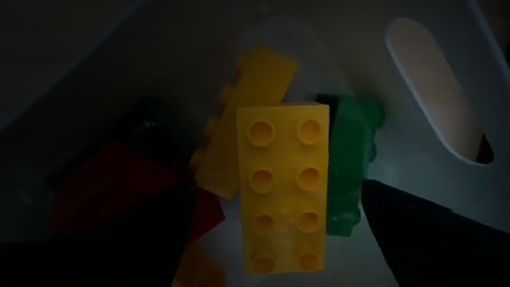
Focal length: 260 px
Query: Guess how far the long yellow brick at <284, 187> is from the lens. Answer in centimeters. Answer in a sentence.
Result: Looking through the camera, the long yellow brick at <284, 187> is about 9.3 cm away.
